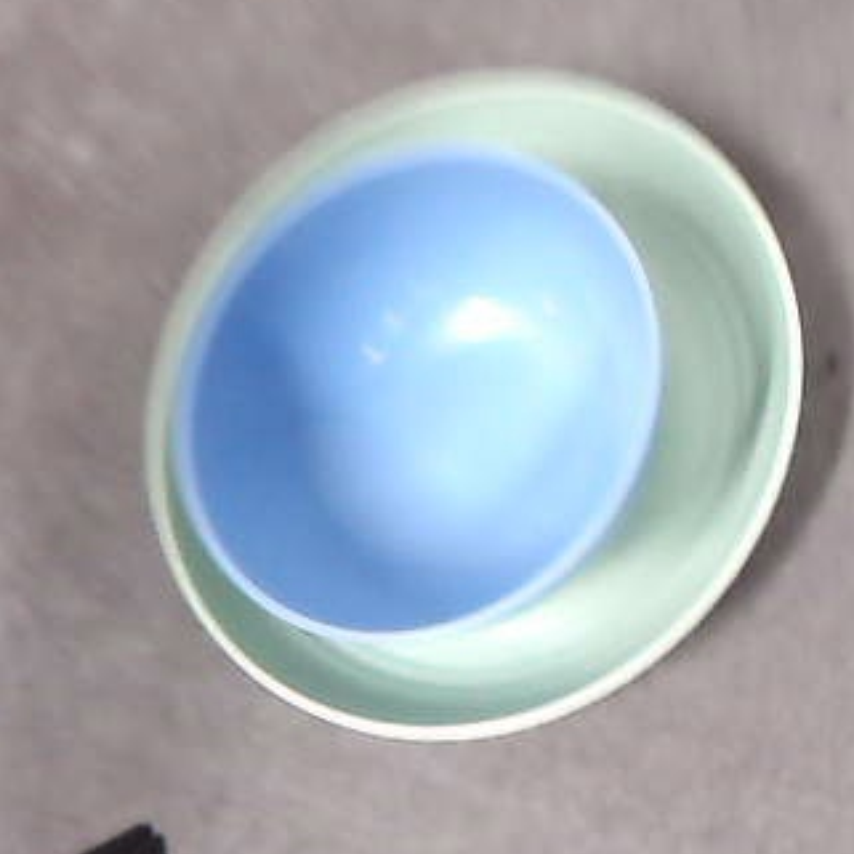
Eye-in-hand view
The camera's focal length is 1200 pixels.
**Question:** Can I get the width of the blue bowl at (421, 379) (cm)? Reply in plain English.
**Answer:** Width-wise, the blue bowl at (421, 379) comes in at 13.3 centimeters.

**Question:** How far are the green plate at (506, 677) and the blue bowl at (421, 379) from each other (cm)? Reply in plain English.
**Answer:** In the real scene, the green plate at (506, 677) and the blue bowl at (421, 379) are separated by 10.0 centimeters, point to point.

